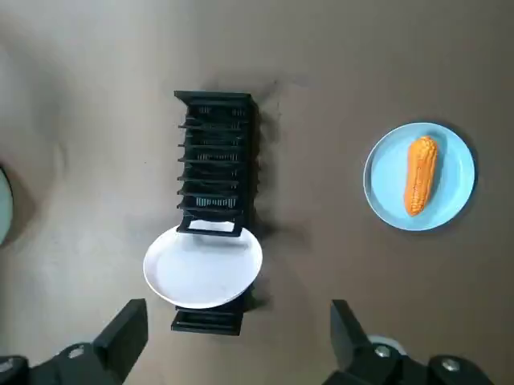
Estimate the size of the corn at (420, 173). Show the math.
True span: about 12.9 cm
Opposite edges: (417, 213), (424, 135)
Span in the image = sqrt((424 - 417)^2 + (213 - 135)^2) = 78 px
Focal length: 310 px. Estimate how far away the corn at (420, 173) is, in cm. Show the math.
Distance = focal length * true span / span in the image = 310 * 12.9 / 78 = 51.3 cm
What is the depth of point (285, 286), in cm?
58.8
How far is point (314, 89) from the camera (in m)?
0.536
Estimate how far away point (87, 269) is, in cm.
61.2
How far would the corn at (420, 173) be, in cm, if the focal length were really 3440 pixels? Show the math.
Distance = focal length * true span / span in the image = 3440 * 12.9 / 78 = 568.9 cm
